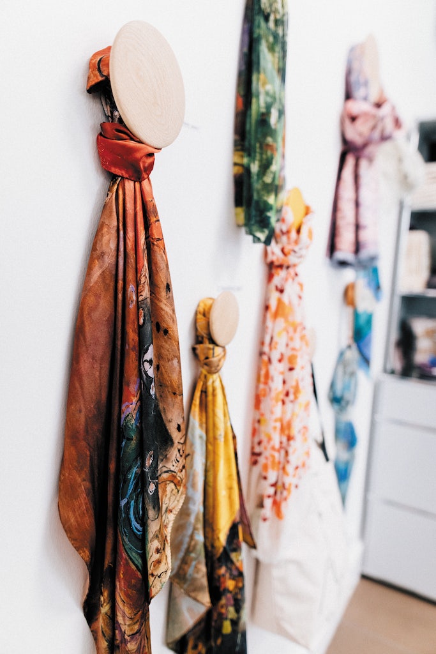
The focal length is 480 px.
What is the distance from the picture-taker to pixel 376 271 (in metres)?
1.80

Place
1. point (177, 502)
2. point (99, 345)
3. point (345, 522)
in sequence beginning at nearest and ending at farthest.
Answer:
1. point (99, 345)
2. point (177, 502)
3. point (345, 522)

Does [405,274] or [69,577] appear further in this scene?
[405,274]

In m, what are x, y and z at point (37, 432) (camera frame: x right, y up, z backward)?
(-0.24, -0.14, -0.63)

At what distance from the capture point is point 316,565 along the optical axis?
47.0 inches

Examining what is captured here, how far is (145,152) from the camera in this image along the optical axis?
63 centimetres

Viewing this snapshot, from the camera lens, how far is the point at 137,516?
26.0 inches

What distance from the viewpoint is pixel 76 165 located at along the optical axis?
0.61 meters

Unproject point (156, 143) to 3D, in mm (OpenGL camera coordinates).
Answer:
(-83, 245, -636)

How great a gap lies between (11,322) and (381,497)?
1945 mm

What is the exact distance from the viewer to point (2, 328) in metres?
0.56

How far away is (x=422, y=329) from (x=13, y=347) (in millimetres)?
1869

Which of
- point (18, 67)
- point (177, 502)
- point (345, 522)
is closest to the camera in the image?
point (18, 67)

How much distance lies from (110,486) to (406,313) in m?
1.88

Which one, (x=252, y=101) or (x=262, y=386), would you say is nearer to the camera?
(x=252, y=101)

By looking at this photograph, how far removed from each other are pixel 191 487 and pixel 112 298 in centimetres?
43

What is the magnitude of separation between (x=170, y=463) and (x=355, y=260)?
0.98 metres

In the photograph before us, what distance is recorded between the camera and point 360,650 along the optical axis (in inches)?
68.1

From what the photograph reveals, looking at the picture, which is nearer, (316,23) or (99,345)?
(99,345)

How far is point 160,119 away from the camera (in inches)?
24.9

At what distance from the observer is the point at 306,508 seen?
120 cm

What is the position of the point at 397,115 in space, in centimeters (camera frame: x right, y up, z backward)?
(57, 67, -151)

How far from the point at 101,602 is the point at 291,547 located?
60 cm
